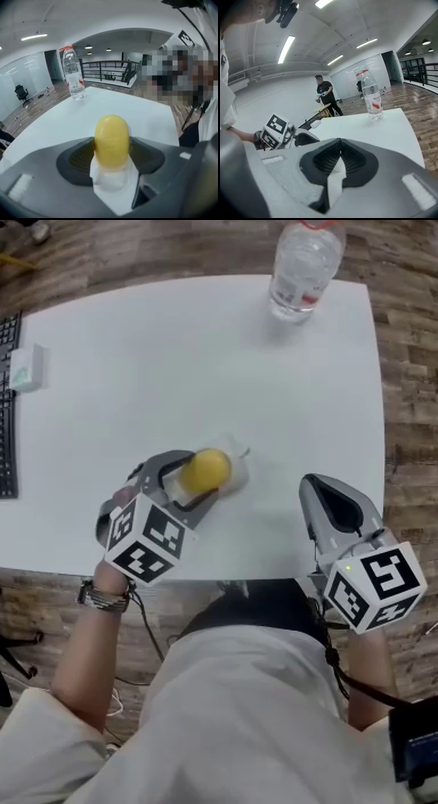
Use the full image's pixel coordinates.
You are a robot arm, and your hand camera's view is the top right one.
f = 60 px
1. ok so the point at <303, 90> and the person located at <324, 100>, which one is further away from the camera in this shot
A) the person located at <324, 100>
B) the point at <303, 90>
B) the point at <303, 90>
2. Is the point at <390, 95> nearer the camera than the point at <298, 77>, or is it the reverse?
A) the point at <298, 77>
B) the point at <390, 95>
B) the point at <390, 95>
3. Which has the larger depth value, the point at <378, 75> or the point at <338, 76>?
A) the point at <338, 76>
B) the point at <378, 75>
A) the point at <338, 76>
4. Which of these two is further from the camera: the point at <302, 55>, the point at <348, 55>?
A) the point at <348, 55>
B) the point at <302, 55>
A) the point at <348, 55>
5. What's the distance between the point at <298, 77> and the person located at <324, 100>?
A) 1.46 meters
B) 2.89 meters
B) 2.89 meters
